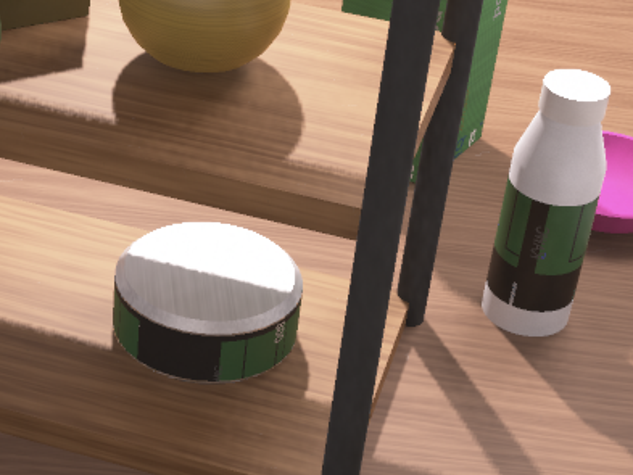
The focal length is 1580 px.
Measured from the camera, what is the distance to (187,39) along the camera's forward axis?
610mm

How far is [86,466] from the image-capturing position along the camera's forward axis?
26.20 inches

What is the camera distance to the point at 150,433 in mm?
666

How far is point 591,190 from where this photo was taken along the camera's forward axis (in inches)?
29.07

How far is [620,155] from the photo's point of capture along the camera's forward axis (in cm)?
90.5

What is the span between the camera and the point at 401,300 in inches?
30.22

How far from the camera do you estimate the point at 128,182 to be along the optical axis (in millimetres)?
591
